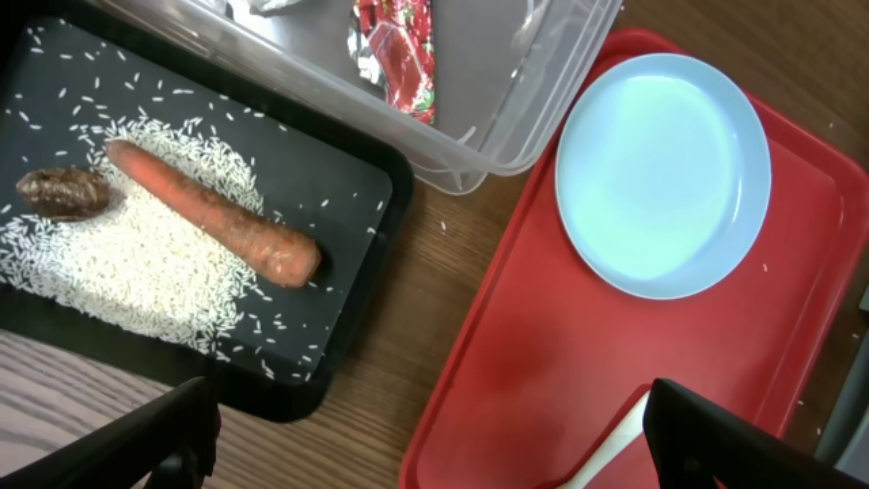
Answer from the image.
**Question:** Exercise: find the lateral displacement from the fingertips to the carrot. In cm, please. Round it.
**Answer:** 13 cm left

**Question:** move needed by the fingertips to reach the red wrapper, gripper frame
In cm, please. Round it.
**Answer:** 2 cm left, 6 cm up, 25 cm forward

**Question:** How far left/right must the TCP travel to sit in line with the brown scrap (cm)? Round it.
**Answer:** 21 cm left

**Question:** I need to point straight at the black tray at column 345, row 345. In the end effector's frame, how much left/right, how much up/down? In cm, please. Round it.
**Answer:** 6 cm left, 12 cm down

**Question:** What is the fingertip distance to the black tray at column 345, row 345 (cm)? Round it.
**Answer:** 21 cm

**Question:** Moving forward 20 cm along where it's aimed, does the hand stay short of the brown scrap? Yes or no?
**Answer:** no

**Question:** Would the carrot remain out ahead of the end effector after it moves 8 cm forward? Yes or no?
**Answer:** yes

